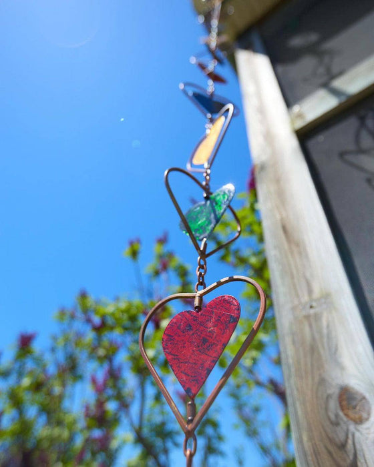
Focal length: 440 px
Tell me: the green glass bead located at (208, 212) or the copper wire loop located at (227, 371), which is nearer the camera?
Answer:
copper wire loop
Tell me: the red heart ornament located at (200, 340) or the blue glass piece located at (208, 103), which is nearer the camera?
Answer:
red heart ornament
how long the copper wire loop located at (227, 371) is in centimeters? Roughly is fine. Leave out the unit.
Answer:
11
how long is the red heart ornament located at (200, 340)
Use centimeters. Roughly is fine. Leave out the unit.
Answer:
8
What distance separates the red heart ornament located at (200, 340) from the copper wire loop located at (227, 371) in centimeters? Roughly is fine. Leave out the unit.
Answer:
4
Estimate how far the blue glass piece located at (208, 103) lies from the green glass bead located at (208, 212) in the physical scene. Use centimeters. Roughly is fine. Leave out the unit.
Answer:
31
